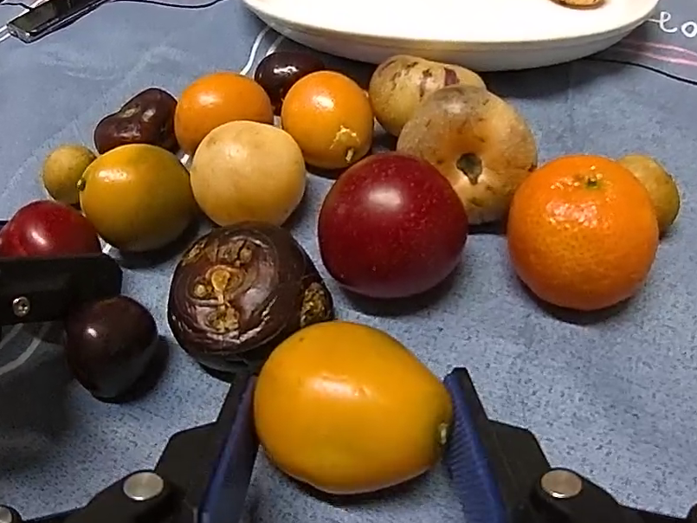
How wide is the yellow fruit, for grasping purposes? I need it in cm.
4 centimetres
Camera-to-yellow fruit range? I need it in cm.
10 centimetres
